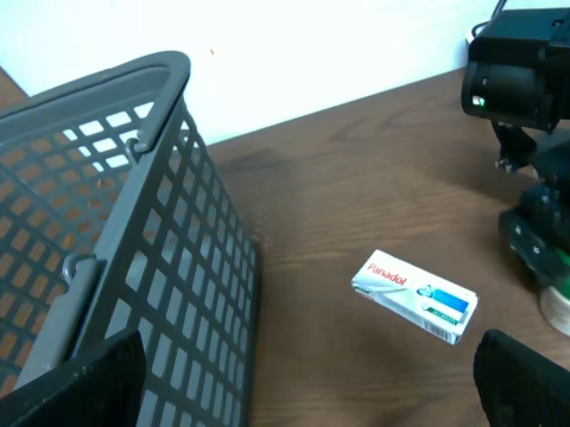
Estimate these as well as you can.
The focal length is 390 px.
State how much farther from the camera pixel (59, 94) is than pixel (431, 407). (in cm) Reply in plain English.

By about 5.6 cm.

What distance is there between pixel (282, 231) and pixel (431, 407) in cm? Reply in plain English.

~29.4 cm

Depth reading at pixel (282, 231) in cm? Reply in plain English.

Maybe 55.3 cm.

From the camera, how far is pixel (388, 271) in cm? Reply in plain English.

Roughly 41.3 cm from the viewpoint.

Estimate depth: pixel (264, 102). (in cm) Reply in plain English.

Estimated at 72.2 cm.

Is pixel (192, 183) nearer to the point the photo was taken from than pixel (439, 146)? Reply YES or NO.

YES.

